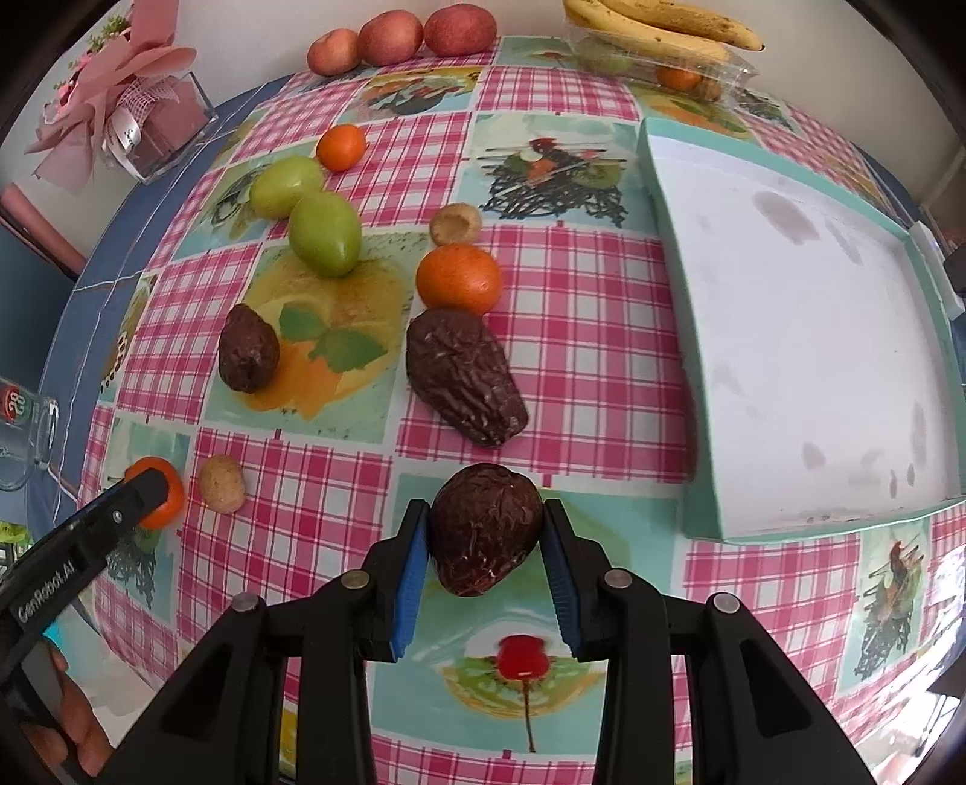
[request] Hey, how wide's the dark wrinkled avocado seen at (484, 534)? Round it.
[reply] 0.04 m
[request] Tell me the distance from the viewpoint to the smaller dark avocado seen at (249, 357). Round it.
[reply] 0.14 m
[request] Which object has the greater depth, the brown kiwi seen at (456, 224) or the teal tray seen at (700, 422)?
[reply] the brown kiwi
